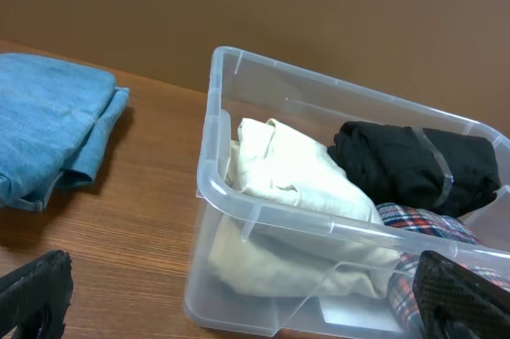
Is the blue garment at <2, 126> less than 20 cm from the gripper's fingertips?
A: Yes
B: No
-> B
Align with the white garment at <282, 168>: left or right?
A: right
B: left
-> A
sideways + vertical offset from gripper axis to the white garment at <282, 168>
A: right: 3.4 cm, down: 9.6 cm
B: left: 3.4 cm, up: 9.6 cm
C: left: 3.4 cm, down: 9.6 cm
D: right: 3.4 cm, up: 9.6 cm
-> A
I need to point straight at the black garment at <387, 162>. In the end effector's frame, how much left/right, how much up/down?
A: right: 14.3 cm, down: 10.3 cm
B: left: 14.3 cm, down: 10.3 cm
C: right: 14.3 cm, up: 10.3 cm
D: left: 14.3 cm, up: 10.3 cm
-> A
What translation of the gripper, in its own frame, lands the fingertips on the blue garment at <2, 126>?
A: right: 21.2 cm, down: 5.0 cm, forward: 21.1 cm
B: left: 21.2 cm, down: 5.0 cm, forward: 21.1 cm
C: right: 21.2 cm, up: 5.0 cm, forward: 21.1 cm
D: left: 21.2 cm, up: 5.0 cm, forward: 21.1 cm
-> B
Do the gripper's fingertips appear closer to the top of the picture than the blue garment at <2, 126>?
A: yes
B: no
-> B
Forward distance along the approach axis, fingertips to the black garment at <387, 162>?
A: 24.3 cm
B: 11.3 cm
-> A
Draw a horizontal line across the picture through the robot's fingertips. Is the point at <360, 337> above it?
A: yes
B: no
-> B
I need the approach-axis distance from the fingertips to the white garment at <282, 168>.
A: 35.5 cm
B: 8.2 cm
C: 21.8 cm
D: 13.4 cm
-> C
